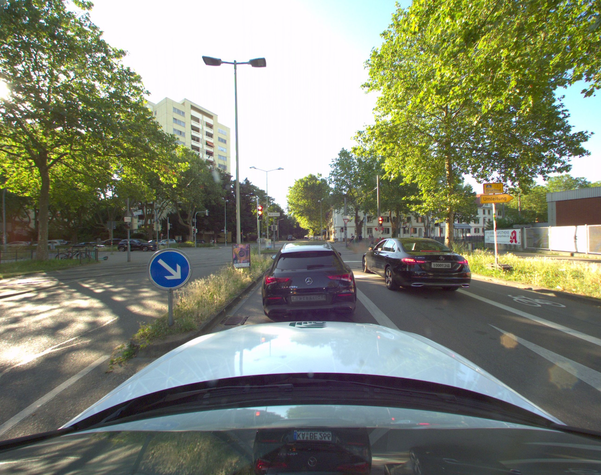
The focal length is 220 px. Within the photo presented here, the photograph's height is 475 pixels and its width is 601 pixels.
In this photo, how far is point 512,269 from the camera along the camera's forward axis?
8.12m

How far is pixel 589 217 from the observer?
730 inches

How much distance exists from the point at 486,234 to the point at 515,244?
5.01 m

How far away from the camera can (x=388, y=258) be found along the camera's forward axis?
643cm

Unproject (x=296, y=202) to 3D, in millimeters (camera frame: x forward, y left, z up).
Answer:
(67125, 2412, 9926)

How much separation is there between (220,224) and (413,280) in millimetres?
55065

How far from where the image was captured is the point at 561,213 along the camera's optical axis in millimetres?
19897

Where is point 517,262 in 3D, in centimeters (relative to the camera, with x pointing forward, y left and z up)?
(927, -879, -109)

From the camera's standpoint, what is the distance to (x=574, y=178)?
77421mm

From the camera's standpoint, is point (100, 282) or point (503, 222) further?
point (503, 222)

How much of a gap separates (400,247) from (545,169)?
1608cm

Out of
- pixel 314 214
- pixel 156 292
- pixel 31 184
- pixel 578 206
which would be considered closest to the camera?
pixel 156 292

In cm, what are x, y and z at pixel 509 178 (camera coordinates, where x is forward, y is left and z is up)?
(1541, -1403, 390)

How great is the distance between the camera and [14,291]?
7.25 meters

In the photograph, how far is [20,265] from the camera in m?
12.9

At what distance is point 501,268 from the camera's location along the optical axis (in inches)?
325

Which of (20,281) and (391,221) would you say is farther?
(391,221)

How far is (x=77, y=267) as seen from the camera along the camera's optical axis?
44.2 ft

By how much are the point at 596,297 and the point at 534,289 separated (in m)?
1.25

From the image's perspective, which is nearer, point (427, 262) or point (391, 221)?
point (427, 262)

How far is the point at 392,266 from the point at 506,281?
4455mm

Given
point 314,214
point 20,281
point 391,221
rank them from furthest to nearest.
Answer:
point 314,214 > point 391,221 > point 20,281

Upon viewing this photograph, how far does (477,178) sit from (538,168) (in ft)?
10.9
